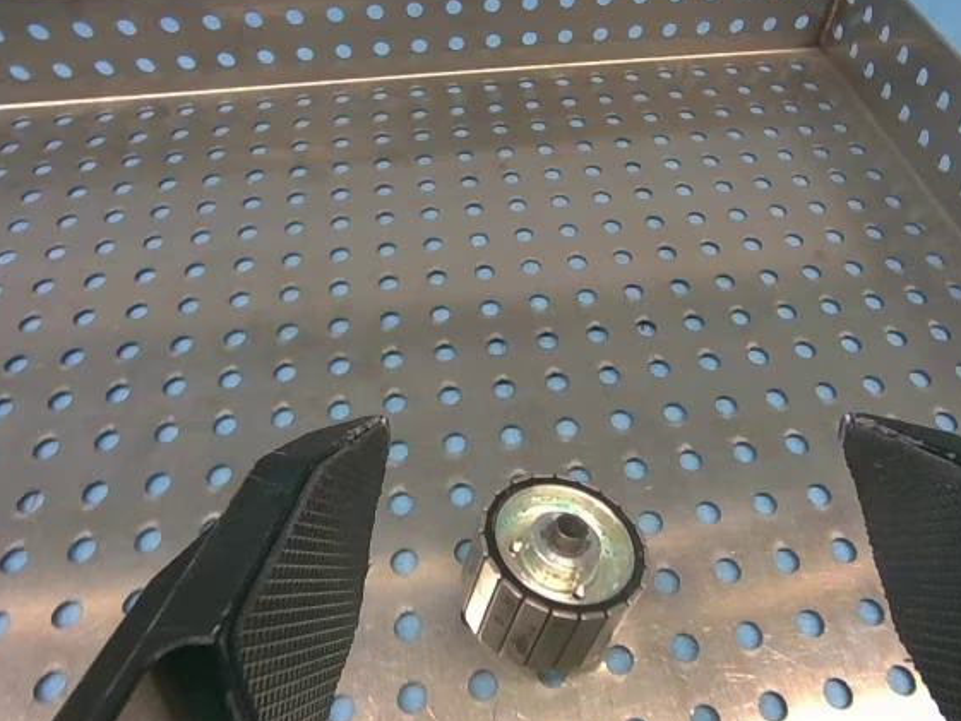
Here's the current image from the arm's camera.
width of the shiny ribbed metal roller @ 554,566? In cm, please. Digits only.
4.0

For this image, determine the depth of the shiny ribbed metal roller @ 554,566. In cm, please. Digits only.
16.3

